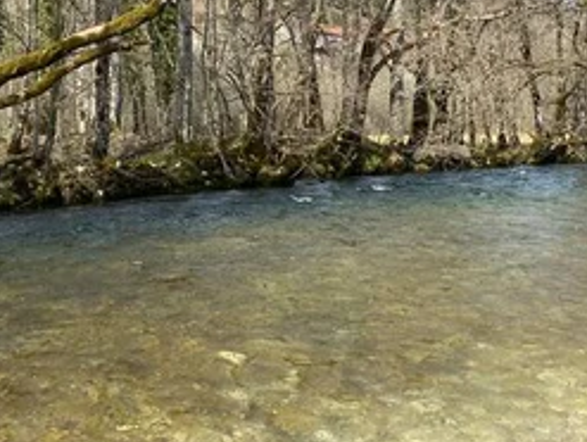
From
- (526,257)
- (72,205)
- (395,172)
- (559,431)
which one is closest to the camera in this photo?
(559,431)

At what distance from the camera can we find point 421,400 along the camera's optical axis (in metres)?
4.70

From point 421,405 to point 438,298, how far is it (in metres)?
2.47

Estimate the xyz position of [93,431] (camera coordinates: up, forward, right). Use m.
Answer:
(-1.04, 4.17, -1.00)

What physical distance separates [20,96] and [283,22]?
931 cm

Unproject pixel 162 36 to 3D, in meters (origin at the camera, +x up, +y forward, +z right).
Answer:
(5.56, 23.88, -3.95)

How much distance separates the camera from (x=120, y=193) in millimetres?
13803

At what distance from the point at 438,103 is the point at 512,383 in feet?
62.9

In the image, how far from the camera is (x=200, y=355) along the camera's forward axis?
538 cm

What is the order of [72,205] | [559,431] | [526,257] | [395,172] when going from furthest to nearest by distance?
1. [395,172]
2. [72,205]
3. [526,257]
4. [559,431]

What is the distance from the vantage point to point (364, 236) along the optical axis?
10208 mm

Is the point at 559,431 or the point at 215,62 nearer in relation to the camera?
the point at 559,431

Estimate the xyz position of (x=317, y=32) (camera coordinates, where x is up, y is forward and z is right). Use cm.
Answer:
(454, 1906, 56)

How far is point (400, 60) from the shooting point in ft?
68.3

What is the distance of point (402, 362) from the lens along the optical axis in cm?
533

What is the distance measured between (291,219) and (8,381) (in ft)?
23.3

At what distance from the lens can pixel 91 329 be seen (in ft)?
19.4

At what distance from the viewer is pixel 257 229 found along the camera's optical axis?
10.7 meters

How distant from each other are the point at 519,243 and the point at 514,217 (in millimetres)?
2358

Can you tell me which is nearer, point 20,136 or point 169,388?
point 169,388

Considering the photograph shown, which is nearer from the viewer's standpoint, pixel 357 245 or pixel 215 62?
pixel 357 245

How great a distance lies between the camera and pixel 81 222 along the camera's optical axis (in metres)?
11.0

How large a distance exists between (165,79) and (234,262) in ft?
58.9
